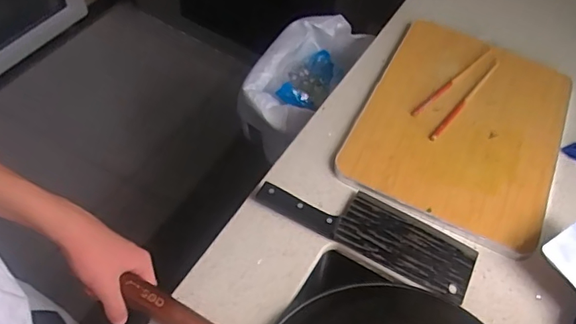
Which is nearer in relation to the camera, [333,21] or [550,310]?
[550,310]

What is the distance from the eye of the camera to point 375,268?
618 mm

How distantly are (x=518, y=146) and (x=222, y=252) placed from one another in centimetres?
47.3

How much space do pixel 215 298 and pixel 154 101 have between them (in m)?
1.549

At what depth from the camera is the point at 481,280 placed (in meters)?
0.614

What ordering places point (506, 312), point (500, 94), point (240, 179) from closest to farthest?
1. point (506, 312)
2. point (500, 94)
3. point (240, 179)

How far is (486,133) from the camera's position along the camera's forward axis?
75.6 cm

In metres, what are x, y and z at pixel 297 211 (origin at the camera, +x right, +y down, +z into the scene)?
(0.014, 0.065, 0.648)

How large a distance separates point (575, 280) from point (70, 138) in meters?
1.779

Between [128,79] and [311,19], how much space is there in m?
1.248

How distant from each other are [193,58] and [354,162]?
57.35 inches

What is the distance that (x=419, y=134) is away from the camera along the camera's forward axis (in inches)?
29.26

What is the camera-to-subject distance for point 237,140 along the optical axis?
1978mm

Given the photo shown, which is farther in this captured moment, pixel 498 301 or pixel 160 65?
pixel 160 65

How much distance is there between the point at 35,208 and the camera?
0.466m

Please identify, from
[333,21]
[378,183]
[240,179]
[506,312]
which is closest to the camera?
[506,312]

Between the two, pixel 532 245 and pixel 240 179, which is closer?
pixel 532 245

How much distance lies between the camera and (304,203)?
642mm

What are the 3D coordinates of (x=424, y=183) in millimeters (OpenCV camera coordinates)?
(195, 30, 687)

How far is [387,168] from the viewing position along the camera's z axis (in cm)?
70.3

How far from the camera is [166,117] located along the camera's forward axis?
2.005 metres

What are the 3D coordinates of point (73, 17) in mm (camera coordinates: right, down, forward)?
(-793, -535, 1949)

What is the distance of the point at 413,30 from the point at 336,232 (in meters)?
0.461
